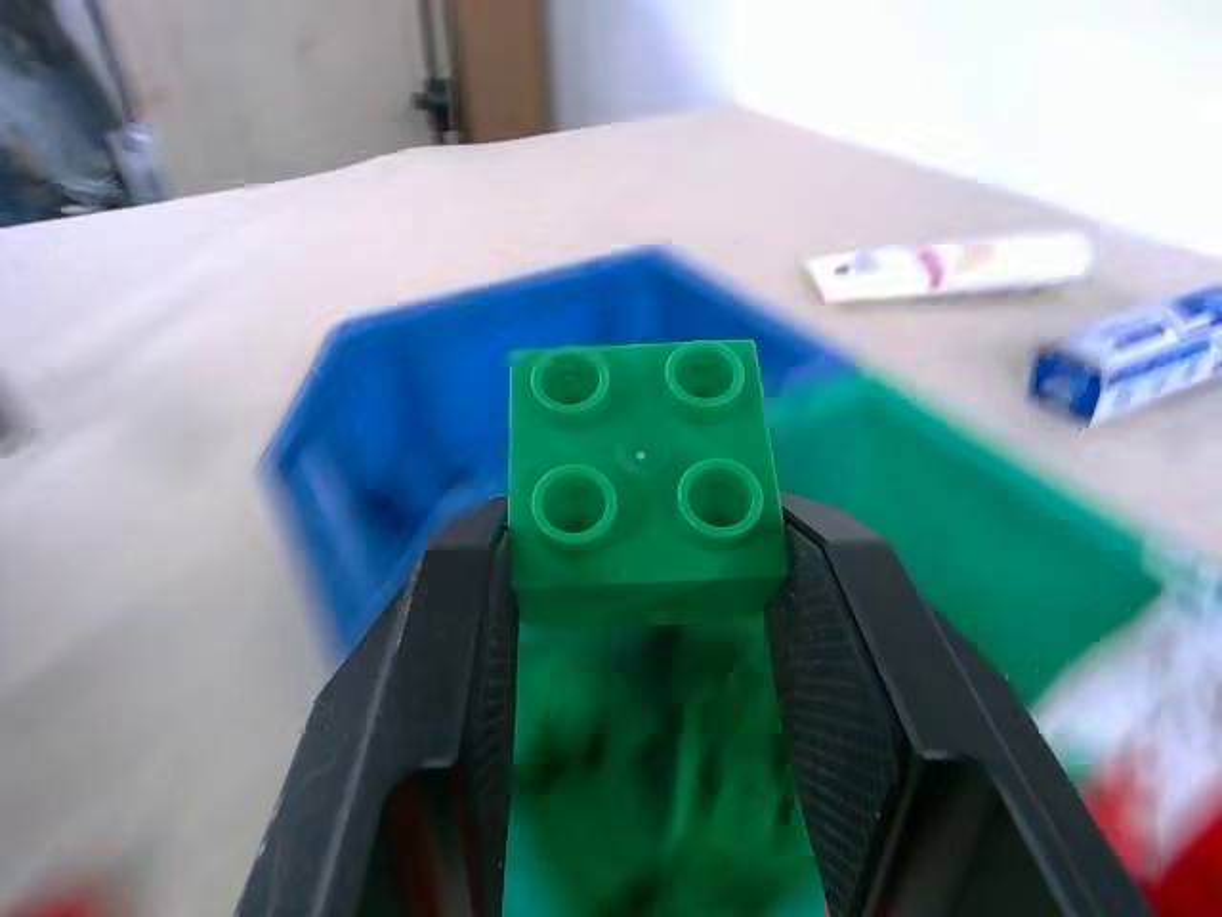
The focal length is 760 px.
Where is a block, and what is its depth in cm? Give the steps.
Position in the image: (642, 476)
Edge pixels: (638, 347), (651, 623)
Span in the image = √((651 - 638)² + (623 - 347)²) = 276 px
True span ≈ 3.5 cm
Distance from the camera = focal length · true span / span in the image = 760 · 3.5 / 276 = 9.6 cm
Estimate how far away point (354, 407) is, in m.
0.273
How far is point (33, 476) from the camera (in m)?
0.347
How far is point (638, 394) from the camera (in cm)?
9.7
